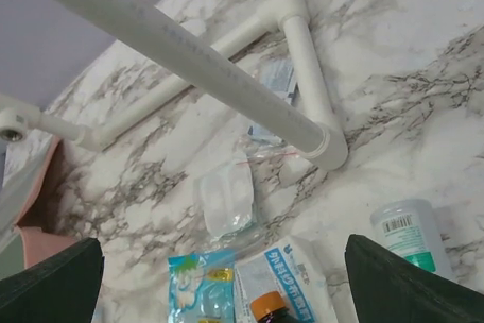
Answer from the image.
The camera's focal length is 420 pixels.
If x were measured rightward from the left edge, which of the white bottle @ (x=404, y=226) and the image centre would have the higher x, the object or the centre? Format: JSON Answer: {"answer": "the object"}
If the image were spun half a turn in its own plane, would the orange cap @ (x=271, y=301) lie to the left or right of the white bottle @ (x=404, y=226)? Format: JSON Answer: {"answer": "right"}
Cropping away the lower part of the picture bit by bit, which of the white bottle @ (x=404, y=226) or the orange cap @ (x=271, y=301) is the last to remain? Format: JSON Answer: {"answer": "the white bottle"}
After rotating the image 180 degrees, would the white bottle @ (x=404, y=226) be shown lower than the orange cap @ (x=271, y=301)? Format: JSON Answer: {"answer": "yes"}
